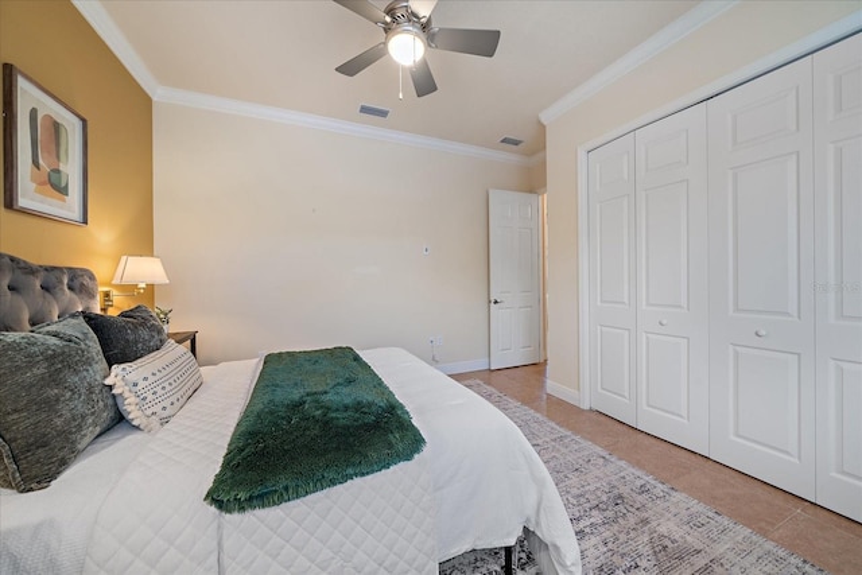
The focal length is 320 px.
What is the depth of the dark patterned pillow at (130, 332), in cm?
137.6
